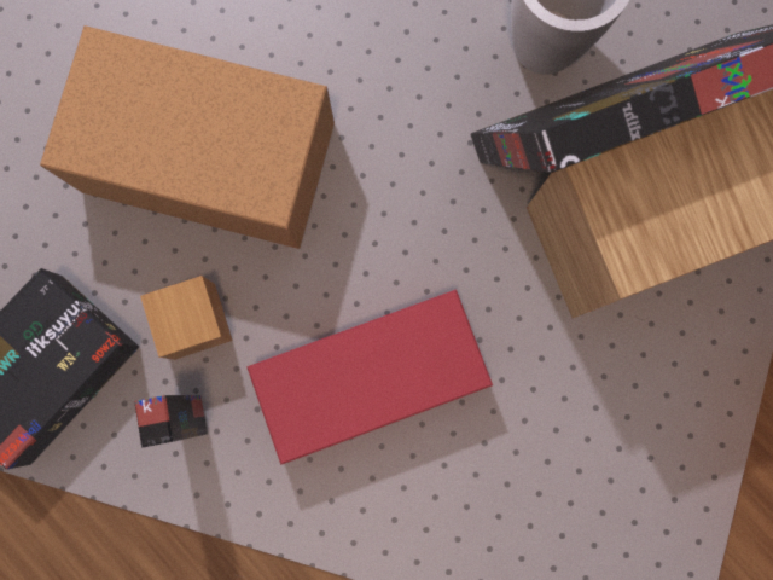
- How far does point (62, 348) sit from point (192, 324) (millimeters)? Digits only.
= 57
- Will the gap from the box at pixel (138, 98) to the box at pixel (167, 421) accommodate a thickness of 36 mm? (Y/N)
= Y
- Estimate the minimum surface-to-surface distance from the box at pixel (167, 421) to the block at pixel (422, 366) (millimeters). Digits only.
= 27
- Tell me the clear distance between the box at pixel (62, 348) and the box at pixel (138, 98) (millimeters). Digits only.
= 40
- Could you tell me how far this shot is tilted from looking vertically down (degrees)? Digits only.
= 7
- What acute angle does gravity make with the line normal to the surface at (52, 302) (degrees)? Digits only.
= 0
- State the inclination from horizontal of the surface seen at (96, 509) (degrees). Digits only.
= 1
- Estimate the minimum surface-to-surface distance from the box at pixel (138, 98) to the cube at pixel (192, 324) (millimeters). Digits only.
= 25
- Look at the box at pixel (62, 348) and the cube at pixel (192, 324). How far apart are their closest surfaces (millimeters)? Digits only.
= 13
